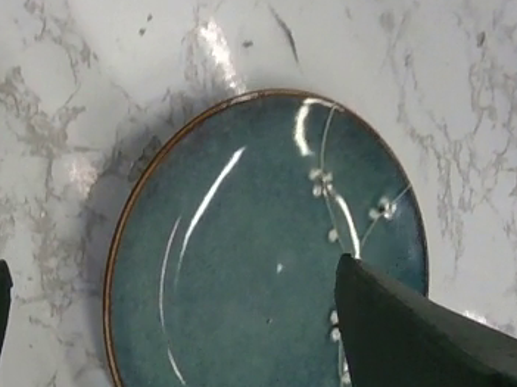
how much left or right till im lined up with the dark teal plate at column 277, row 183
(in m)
0.058m to the right.
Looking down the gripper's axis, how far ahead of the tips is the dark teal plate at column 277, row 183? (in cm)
Approx. 13.1cm.
